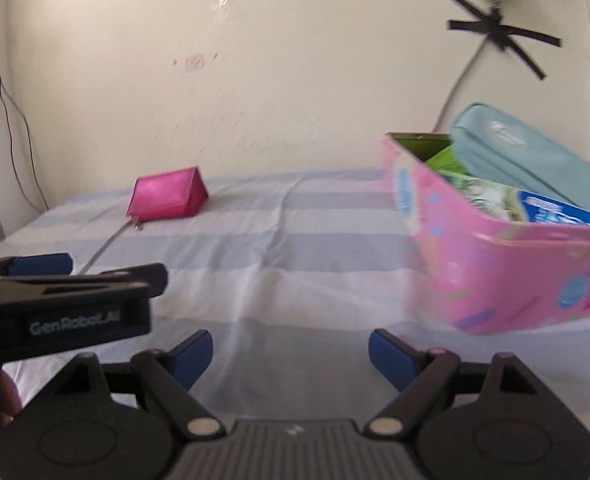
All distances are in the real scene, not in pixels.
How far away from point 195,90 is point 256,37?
138mm

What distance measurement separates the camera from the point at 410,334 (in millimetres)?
166

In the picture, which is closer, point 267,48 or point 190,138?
point 267,48

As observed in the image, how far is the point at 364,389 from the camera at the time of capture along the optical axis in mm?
138

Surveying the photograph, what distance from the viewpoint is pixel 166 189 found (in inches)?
14.55

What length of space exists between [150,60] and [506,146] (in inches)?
21.85

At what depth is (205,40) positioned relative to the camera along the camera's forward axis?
0.419 meters

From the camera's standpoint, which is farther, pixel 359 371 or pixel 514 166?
pixel 514 166

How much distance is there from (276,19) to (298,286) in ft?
1.363

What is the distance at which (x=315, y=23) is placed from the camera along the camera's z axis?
0.388 metres

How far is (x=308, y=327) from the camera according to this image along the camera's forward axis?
0.595 feet

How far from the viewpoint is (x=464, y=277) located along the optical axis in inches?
5.80

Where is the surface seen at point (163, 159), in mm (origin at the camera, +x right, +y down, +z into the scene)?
(-249, -157, 537)

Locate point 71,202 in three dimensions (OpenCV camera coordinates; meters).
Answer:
(-0.497, -0.093, 0.555)

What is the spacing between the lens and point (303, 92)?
1.469 ft

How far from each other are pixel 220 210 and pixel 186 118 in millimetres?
239

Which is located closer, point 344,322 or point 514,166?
point 344,322

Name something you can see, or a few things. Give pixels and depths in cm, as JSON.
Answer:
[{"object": "teal pouch", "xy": [536, 160], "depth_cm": 23.2}, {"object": "toothpaste carton", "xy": [536, 210], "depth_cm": 20.3}, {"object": "green pack", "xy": [445, 160], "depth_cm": 31.5}]
